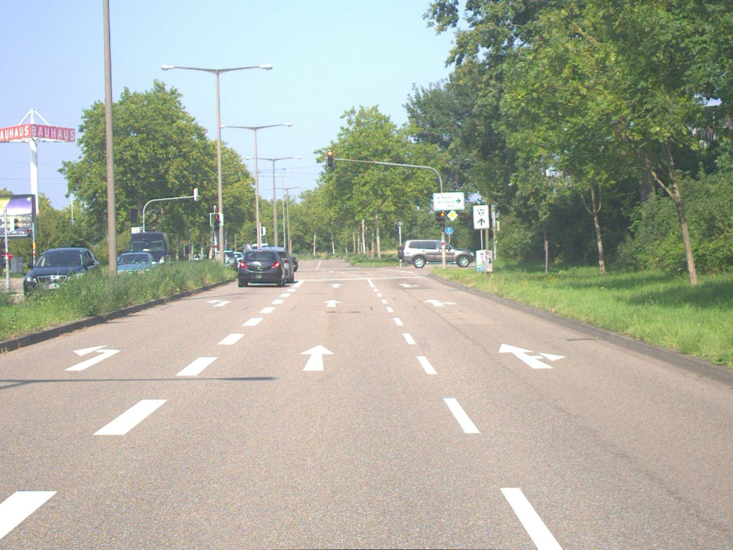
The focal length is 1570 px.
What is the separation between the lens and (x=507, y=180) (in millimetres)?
65044

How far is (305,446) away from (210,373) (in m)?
7.03

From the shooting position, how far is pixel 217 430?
13.1m

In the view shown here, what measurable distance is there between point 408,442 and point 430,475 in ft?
5.79

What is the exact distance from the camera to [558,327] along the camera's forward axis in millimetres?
28828

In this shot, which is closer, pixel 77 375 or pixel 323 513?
pixel 323 513

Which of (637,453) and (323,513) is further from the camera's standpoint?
(637,453)

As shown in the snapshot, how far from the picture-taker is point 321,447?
12.1 m

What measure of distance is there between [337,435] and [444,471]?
2.30 m

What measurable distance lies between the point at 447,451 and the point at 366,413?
9.09 feet

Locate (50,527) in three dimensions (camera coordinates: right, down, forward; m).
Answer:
(-1.72, 1.36, 8.54)

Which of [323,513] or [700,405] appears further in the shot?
[700,405]

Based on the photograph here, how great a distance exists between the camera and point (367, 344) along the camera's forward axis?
24.5m

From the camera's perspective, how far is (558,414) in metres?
14.4

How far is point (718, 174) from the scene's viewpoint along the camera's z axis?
186 feet

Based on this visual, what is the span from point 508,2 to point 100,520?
55.2m

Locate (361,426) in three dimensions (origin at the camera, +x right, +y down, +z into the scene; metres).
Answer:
(-0.04, 1.29, 13.55)

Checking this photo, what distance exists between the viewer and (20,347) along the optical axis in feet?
74.6

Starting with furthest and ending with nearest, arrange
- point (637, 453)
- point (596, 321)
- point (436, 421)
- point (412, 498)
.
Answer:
point (596, 321) → point (436, 421) → point (637, 453) → point (412, 498)

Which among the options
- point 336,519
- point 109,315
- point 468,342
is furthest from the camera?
point 109,315

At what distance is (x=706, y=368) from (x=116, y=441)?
28.4ft

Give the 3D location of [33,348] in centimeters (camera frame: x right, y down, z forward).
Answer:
(-498, 108, 2346)

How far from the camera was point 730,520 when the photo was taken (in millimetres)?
8636
